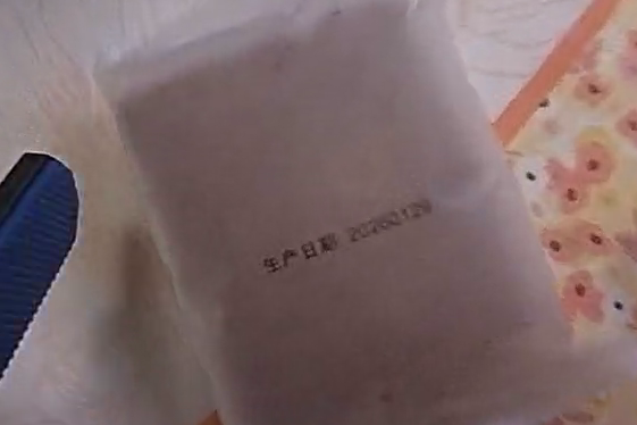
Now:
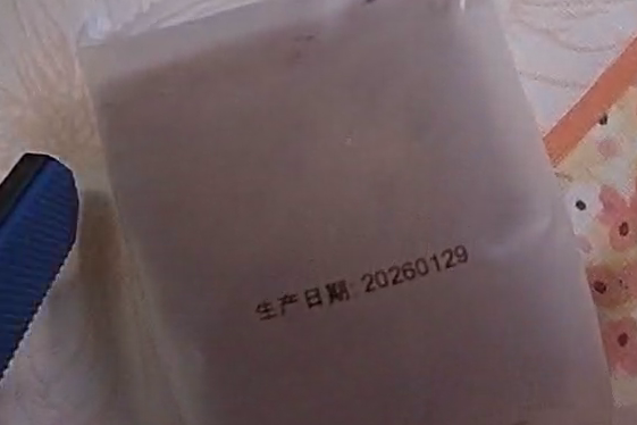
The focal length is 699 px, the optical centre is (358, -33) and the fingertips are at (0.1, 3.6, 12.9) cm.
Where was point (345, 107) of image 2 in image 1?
[323, 101]
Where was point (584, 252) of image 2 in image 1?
[537, 215]
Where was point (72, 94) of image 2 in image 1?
[89, 114]
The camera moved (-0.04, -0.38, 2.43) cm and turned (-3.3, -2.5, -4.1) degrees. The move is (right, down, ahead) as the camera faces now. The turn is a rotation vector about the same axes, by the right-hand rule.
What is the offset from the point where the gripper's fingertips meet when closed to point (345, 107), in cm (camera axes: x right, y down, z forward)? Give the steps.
In image 1: (323, 101)
Lens distortion: small
Corrected for the turn = (323, 101) rotated by (3.3, 2.5, 4.1) degrees = (346, 58)
Disparity in y = 58 - 107 = -49 px
Pixels from centre = 58 - (-33) = 91 px
Depth = (focal length * move down - pixels from centre * move ahead) / disparity = (699 * (-0.38) - 91 * 2.43) / (-49) = (-265.62 - 221.13) / (-49) = -486.75 / (-49) = 9.9 cm
Right of the camera = (x - centre x) * depth / focal length = (345 - 358) * 9.9 / 699 = -0.2 cm
Down from the camera = (y - centre y) * depth / focal length = (107 - (-33)) * 9.9 / 699 = 2.0 cm
From the fingertips = (right, down, depth) - fingertips = (-0.2, 2.0, 9.9) - (0.1, 3.6, 12.9) = (-0.3, -1.6, -3.0) cm
Would the fingertips close on that exact spot? no
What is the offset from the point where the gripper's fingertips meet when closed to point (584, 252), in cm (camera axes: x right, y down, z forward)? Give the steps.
In image 1: (537, 215)
Lens distortion: too large to triangulate
Depth: about 11.3 cm
Right of the camera: about 4.0 cm
Down from the camera: about 5.1 cm
From the fingertips = (right, down, depth) - fingertips = (4.0, 5.1, 11.3) - (0.1, 3.6, 12.9) = (3.9, 1.5, -1.6) cm
Would the fingertips close on that exact spot? maybe
